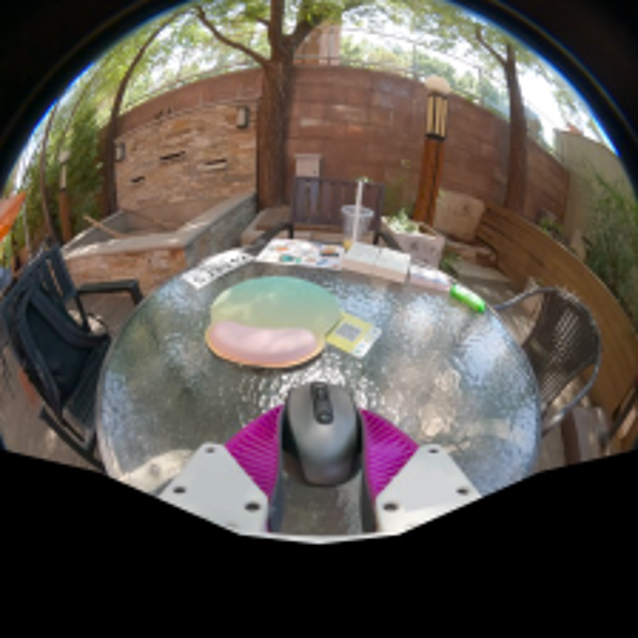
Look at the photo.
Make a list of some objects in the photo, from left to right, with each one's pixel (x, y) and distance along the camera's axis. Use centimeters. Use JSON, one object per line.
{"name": "green pink mouse pad", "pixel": [263, 320], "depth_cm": 39.5}
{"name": "black patio chair", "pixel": [317, 203], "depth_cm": 122.3}
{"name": "clear plastic cup", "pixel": [348, 212], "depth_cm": 62.3}
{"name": "yellow white card", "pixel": [351, 334], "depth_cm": 39.3}
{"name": "white box", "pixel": [360, 257], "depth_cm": 56.8}
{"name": "white box", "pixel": [391, 266], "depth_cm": 55.2}
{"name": "potted green plant", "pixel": [420, 240], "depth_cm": 164.8}
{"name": "green marker", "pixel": [459, 294], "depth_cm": 49.9}

